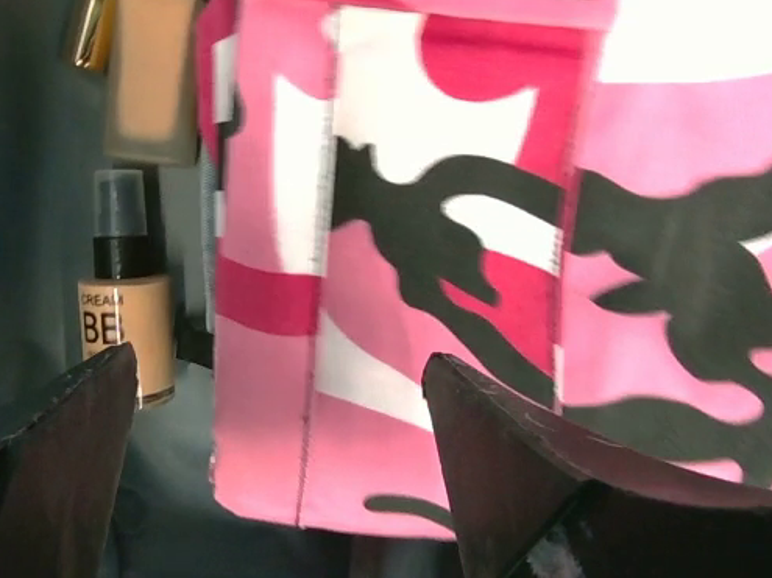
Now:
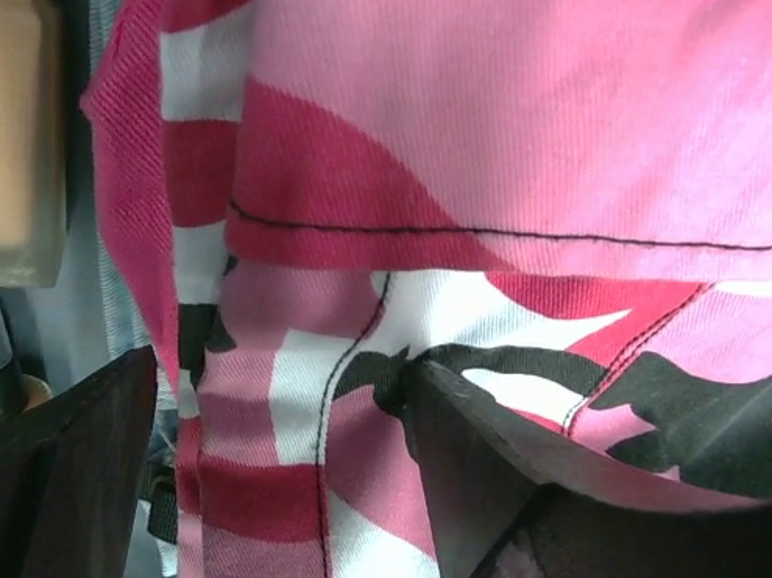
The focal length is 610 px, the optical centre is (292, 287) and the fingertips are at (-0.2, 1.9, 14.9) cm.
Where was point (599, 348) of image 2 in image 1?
[542, 160]
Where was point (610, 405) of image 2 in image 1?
[589, 251]
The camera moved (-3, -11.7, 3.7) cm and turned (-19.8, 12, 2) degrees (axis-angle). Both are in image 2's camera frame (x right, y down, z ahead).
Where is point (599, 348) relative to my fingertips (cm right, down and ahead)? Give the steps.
In image 1: (542, 160)
Lens distortion: small
Without the rotation = (542, 160) rotated by (19.8, -12, -2) degrees = (418, -78)
Shift in y = -78 - 348 = -426 px
Pixels from centre = -78 - 287 = -365 px
Depth = (focal length · move down - pixels from centre · move ahead) / shift = (610 · (-11.7) - (-365) · 3.7) / (-426) = (-7137 - (-1350.5)) / (-426) = -5786.5 / (-426) = 13.6 cm
Right of the camera = (x - centre x) · depth / focal length = (599 - 292) · 13.6 / 610 = 6.8 cm
Down from the camera = (y - centre y) · depth / focal length = (348 - 287) · 13.6 / 610 = 1.4 cm
From the fingertips = (right, down, depth) - fingertips = (6.8, 1.4, 13.6) - (-0.2, 1.9, 14.9) = (7.0, -0.5, -1.3) cm
Is that point where the fingertips would close? no
